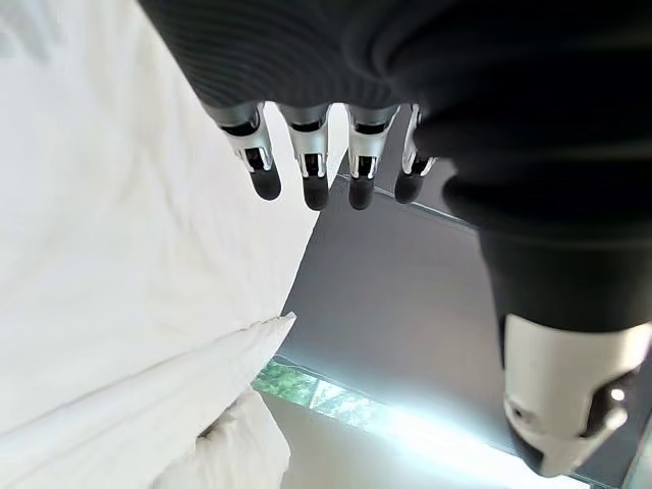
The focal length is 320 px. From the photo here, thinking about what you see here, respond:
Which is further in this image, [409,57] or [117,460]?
[117,460]

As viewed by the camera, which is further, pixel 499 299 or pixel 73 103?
pixel 73 103

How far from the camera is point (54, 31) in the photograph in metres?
0.15

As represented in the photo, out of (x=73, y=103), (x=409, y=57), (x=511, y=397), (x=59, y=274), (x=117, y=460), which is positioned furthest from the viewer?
(x=117, y=460)

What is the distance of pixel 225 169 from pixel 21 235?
7.82 inches

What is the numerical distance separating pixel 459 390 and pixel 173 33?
1606 mm

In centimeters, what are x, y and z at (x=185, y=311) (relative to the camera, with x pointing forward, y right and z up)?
(40.3, -18.5, -6.1)

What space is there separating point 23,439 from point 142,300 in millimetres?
130

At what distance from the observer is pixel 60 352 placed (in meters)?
0.24

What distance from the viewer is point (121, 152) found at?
217 millimetres

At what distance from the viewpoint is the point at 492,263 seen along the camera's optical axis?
66 mm

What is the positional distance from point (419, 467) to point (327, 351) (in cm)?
58.0

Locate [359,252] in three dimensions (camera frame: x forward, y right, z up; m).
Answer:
(1.388, 0.113, 0.047)

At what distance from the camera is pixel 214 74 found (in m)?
0.07

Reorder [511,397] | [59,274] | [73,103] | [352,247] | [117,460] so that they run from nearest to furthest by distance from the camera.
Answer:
[511,397] < [73,103] < [59,274] < [117,460] < [352,247]

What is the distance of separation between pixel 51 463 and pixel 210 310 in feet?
0.77

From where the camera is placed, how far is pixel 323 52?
0.06 meters

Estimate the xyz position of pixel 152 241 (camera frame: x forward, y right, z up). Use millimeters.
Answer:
(287, -162, 19)

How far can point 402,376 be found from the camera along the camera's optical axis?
4.659 ft

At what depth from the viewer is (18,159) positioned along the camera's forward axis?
0.16 meters

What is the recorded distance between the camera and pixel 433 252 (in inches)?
54.70

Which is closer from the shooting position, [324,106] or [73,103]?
[324,106]

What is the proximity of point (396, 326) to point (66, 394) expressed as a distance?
49.44 inches
